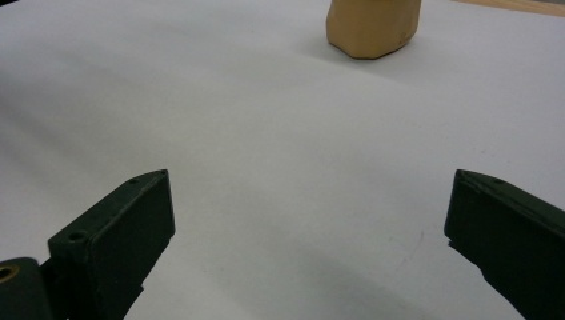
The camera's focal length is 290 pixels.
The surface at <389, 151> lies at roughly 19.1 cm from the camera.
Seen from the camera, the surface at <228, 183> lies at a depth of 18.1 cm.
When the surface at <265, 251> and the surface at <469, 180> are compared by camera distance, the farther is the surface at <265, 251>.
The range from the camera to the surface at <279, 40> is 29.9 cm.
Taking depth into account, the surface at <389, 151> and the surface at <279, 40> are 17.6 cm apart.
